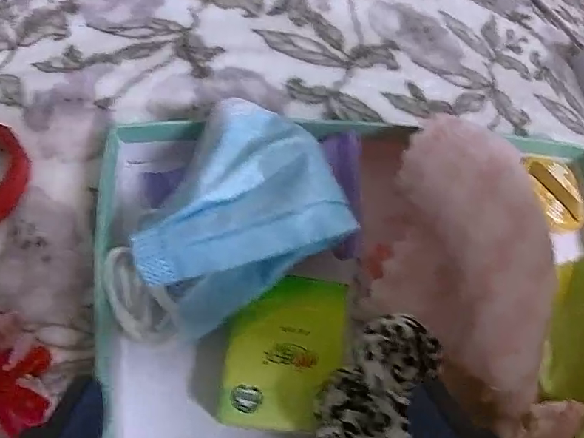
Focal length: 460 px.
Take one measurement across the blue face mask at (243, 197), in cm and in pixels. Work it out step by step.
True span: about 10.3 cm
Edge pixels: (107, 293), (319, 145)
Apparent span = sqrt((319 - 107)^2 + (293 - 145)^2) = 259 px
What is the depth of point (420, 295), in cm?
19.0
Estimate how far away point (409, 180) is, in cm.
19.1
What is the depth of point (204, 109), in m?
0.245
